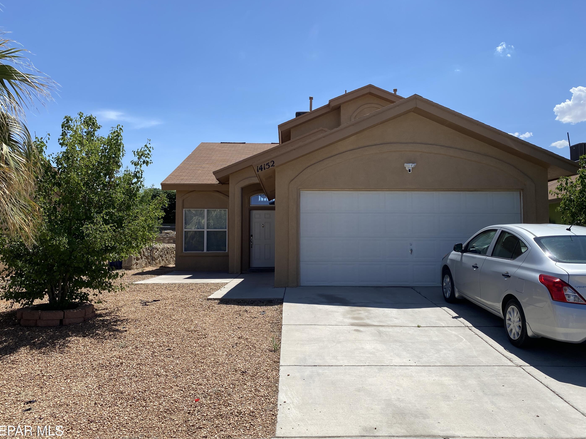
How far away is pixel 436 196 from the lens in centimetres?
1010

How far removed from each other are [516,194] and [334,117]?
7181 mm

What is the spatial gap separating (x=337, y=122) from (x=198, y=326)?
10368 millimetres

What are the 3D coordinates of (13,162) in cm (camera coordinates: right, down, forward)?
(-361, -74, 555)

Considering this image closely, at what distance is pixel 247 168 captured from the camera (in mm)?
14059

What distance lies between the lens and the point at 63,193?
21.7ft

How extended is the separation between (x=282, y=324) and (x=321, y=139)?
4.56 meters

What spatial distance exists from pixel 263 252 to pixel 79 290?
8.35 m

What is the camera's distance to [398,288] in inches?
386

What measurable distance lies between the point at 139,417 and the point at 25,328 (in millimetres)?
3938

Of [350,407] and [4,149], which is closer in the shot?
[350,407]

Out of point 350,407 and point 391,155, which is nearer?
point 350,407

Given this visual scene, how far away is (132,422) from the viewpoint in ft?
12.2

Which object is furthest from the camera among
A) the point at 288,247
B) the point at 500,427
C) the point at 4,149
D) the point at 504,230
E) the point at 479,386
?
the point at 288,247

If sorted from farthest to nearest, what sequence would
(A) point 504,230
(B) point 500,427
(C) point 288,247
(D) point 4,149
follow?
1. (C) point 288,247
2. (A) point 504,230
3. (D) point 4,149
4. (B) point 500,427

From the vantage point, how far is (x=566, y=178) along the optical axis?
7.70 m

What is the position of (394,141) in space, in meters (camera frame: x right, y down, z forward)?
(2.39, -1.85, 9.96)

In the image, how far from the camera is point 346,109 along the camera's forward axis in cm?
1470

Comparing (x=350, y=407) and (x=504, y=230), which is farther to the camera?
(x=504, y=230)

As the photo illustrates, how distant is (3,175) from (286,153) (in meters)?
5.52

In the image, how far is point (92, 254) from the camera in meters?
6.53

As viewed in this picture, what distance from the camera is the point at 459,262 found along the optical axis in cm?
754

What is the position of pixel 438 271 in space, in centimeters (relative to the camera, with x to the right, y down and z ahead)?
(347, 124, 1003)
